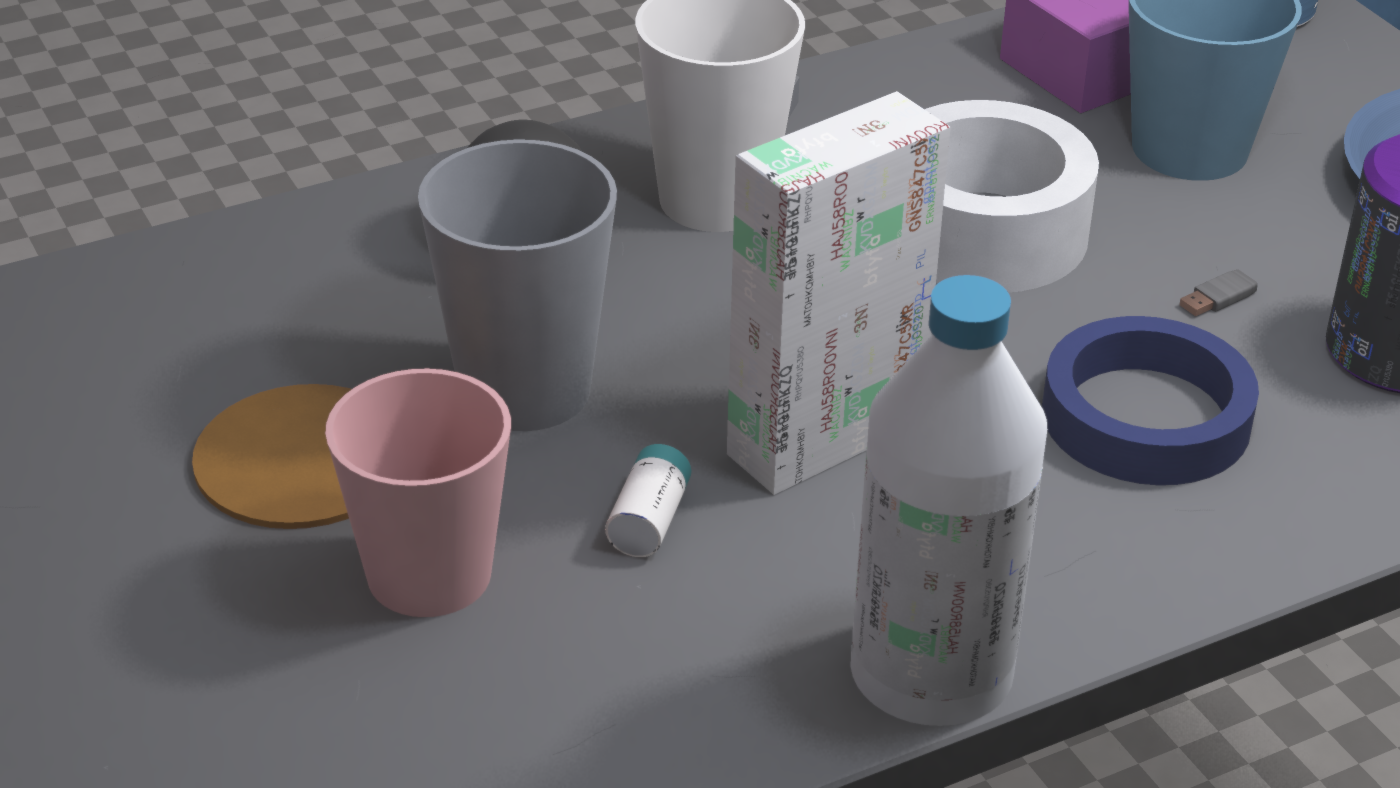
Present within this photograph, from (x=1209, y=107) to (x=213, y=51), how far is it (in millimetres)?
1782

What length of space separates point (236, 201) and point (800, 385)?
1620 millimetres

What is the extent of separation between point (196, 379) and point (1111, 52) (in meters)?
0.546

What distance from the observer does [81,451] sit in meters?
1.138

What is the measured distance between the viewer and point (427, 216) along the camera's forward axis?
3.585 ft

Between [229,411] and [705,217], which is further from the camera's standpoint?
[705,217]

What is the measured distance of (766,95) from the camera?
4.042 ft

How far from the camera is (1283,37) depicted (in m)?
1.276

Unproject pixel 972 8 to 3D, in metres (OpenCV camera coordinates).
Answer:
(0.331, -0.468, 2.954)

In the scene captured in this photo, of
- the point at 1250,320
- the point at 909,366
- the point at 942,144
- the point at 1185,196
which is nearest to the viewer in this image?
the point at 909,366

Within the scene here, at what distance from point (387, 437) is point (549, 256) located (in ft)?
0.353

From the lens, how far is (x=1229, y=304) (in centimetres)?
124.1

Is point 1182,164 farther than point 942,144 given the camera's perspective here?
Yes

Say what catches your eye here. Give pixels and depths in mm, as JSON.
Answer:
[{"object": "cup", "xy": [714, 95], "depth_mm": 1223}]

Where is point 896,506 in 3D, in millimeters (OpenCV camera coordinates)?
(77, 44, 947)

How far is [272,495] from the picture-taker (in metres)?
1.110

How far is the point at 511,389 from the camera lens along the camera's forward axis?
113.5cm

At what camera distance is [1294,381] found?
119.5cm
